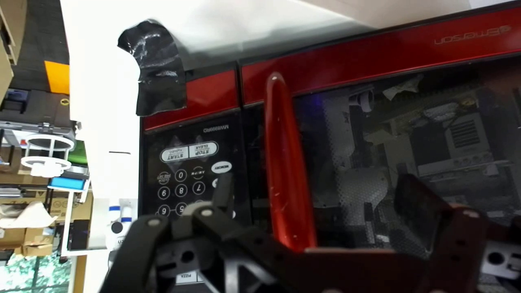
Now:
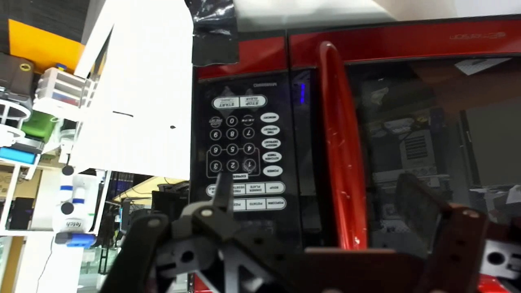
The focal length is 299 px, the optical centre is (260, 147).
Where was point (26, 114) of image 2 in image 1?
[70, 145]
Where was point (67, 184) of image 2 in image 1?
[115, 204]
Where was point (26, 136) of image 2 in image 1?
[73, 164]
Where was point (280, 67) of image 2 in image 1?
[231, 106]
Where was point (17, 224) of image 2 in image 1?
[77, 244]
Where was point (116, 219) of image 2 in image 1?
hidden
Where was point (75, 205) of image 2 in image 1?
[123, 224]
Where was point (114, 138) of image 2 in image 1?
[123, 173]
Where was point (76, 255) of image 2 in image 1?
hidden
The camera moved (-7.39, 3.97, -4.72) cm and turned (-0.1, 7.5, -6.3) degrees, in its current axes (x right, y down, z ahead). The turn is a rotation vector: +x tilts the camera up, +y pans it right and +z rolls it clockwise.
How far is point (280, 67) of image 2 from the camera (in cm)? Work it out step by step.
In image 1: (231, 106)
Lens distortion: small
Corrected for the turn = (231, 106) rotated by (0.1, -7.5, 6.3) degrees = (196, 99)
Disparity in x = 196 − 280 = -84 px
Pixels from centre = 196 − 260 = -64 px
Depth = (focal length × move right − pixels from centre × move ahead) ÷ disparity = (299 × (-7.39) − (-64) × (-4.72)) ÷ (-84) = (-2209.61 − 302.08) ÷ (-84) = -2511.69 ÷ (-84) = 29.9 cm
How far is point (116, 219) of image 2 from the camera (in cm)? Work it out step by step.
In image 1: hidden, so can't triangulate
Depth ≈ 410.9 cm
